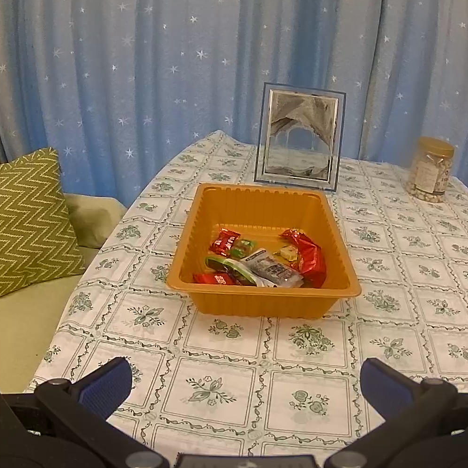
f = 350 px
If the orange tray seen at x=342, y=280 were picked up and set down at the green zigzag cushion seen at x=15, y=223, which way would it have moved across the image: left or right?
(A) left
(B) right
A
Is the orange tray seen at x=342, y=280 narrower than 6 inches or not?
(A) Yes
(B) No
B
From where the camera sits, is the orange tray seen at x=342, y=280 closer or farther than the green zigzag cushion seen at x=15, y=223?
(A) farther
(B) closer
B
